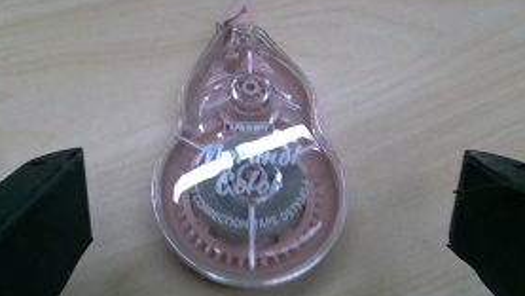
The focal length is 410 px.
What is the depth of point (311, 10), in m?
0.160
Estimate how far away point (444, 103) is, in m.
0.141
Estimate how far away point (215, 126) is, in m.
0.114
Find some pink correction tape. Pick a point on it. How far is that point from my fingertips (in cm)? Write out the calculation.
Where the fingertips would meet: pixel (268, 173), depth ≈ 11.4 cm
Pink correction tape: pixel (249, 183), depth ≈ 10.5 cm
Ahead = object depth − fingertip depth = 10.5 − 11.4 = -0.9 cm
Right of the fingertips ≈ -0.6 cm
Down from the fingertips ≈ 0.2 cm
Distance = √(ahead² + right² + down²) = √((-0.9)² + (-0.6)² + 0.2²) = 1.1 cm
